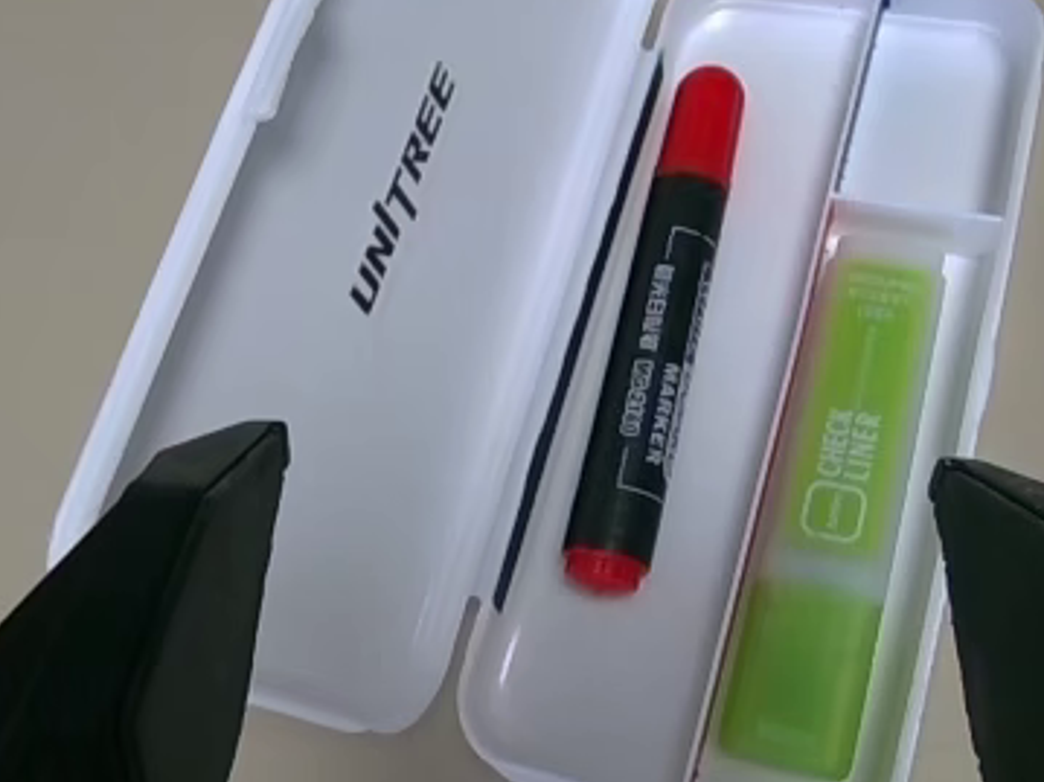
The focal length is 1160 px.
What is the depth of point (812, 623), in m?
0.223
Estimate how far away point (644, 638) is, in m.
0.234
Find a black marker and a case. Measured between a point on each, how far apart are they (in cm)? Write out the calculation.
Black marker: pixel (615, 518), depth ≈ 23.3 cm
Case: pixel (396, 260), depth ≈ 22.4 cm
Offset across the image ≈ 6.7 cm
Depth offset = 23.3 − 22.4 = 0.9 cm
Distance = √(offset across the image² + depth offset²) = √(6.7² + 0.9²) = 6.8 cm
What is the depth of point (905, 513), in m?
0.234
